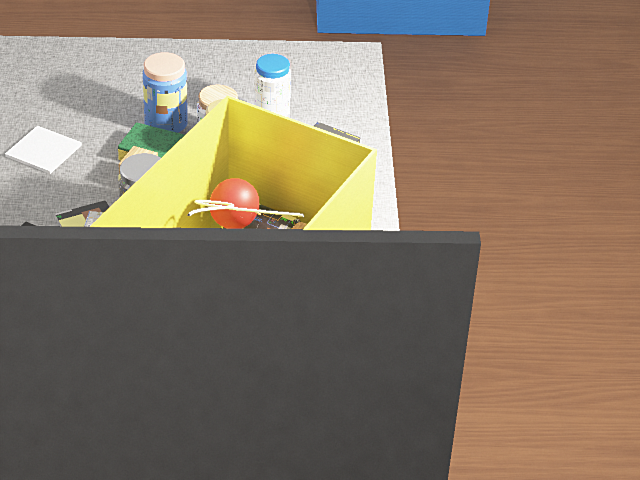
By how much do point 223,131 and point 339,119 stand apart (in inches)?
14.37

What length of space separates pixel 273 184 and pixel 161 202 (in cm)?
21.7

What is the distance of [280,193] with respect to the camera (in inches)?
94.83

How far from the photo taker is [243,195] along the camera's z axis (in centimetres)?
230.2

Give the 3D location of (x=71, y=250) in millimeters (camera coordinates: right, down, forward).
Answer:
(-266, 11, 1631)

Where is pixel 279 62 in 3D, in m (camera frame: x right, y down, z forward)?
(-0.068, -0.298, 2.561)

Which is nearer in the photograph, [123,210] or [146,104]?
[123,210]

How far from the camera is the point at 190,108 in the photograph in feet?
8.828

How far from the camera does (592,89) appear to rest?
160.07 inches

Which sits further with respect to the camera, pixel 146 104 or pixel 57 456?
pixel 146 104

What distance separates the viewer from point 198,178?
7.706ft

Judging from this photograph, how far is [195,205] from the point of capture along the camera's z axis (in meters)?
2.373

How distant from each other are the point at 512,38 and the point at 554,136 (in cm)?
45.2

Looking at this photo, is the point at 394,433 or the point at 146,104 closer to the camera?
the point at 394,433

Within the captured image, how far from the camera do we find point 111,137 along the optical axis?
261.9 cm

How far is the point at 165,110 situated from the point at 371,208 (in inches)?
18.09

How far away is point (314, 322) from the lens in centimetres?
171.1

